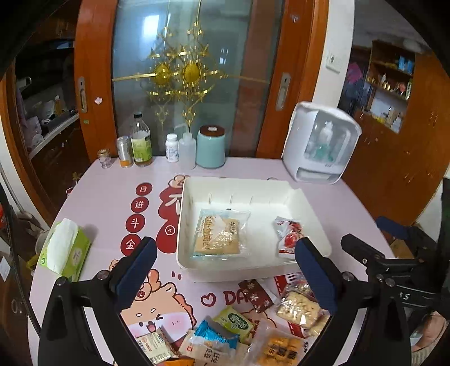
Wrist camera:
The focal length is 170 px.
Operator: For a person standing opposite the camera and facing it, which side of the red-and-white snack pack is the teal canister on from their point of view, right or left?
Robot: right
Operator: From the camera's view, to catch the teal canister before it topples sideways into the red-and-white snack pack, put the support on its right or left side?
Robot: right
